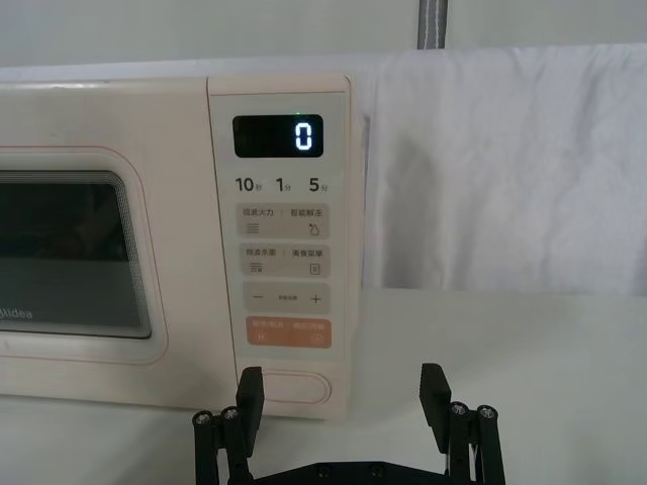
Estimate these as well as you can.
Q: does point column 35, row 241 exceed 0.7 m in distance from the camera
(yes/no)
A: No.
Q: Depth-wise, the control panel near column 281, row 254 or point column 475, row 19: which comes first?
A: The control panel near column 281, row 254.
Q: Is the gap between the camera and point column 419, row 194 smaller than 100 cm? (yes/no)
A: Yes.
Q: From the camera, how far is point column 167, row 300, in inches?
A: Approx. 10.9 in.
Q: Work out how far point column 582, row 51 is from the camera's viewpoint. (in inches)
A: Approx. 19.5 in.
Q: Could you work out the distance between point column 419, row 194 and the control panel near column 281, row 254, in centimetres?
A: Approx. 36.8 cm.
